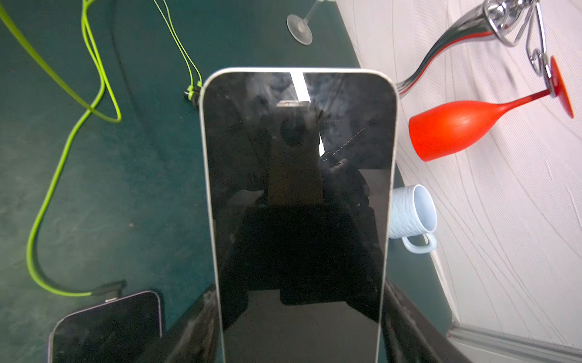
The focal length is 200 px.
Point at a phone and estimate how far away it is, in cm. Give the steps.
Location: (300, 127)
Edges: (210, 215), (388, 215)
Apparent span = 388 - 210 = 178 px
Real span ≈ 7.6 cm
Depth = focal length · real span / apparent span = 200 · 7.6 / 178 = 8.5 cm
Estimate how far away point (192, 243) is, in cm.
24.4
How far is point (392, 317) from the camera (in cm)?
8.4
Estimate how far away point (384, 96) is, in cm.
8.0
